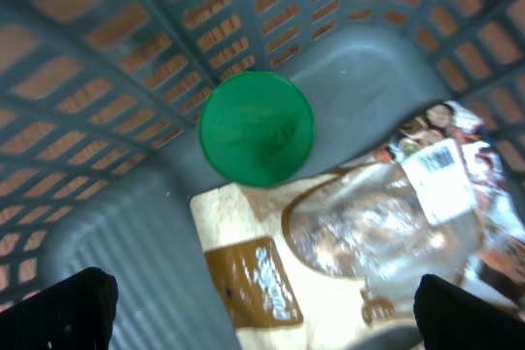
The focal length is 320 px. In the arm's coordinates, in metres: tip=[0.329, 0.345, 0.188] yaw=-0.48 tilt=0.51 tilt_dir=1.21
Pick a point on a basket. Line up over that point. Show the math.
Basket: pixel (87, 76)
Spot straight below the gripper: (275, 234)
Offset right in the picture: about -0.080 m
Offset up in the picture: about 0.079 m
Picture right, in the arm's axes = (cos(yaw), sin(yaw)) = (cos(-0.48), sin(-0.48)) = (0.887, -0.462)
Picture up, in the arm's axes = (-sin(yaw), cos(yaw)) = (0.462, 0.887)
Move = offset right * picture right + offset up * picture up = -0.080 * (0.887, -0.462) + 0.079 * (0.462, 0.887) = (-0.034, 0.107) m
Target = tip + move = (0.329, 0.345) + (-0.034, 0.107) = (0.295, 0.452) m
Distance to move = sqrt((-0.034)^2 + 0.107^2) = 0.112 m
Lined up to begin with (within 0.02 m)? 0.112 >= 0.02, so no
